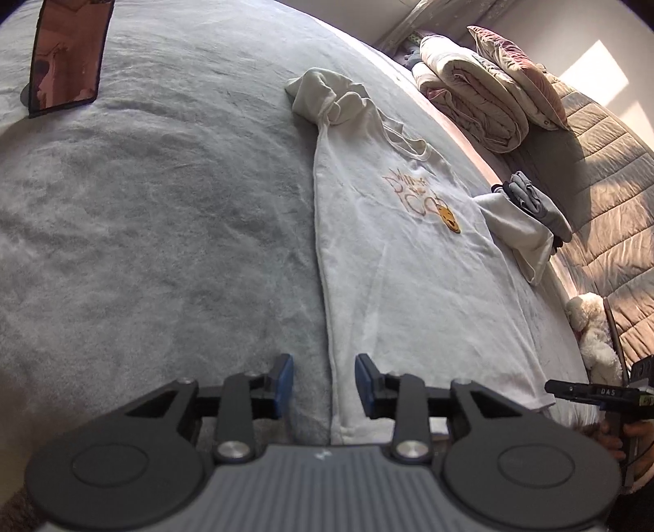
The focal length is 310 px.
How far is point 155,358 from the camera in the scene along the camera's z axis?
0.134 metres

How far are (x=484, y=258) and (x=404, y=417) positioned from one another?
1.279 feet

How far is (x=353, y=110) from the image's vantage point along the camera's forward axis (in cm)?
36.8

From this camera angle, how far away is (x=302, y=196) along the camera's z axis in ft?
0.852

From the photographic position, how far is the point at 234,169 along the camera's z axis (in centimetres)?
22.9

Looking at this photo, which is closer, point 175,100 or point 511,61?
point 175,100

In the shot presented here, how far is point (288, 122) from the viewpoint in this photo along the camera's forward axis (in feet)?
1.044

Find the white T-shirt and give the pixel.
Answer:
(408, 278)

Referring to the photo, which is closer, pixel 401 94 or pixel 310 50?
pixel 310 50

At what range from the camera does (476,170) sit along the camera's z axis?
71.0 cm

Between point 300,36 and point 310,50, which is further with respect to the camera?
point 300,36

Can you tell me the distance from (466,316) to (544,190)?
3.634 ft

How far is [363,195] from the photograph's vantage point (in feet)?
1.013

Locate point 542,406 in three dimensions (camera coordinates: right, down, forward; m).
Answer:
(0.290, 0.156, 0.305)

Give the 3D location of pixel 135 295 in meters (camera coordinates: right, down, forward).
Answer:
(-0.101, 0.004, 0.144)

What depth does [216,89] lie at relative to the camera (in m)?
0.286

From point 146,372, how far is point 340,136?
13.21 inches

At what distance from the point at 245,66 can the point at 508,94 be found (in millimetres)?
1120
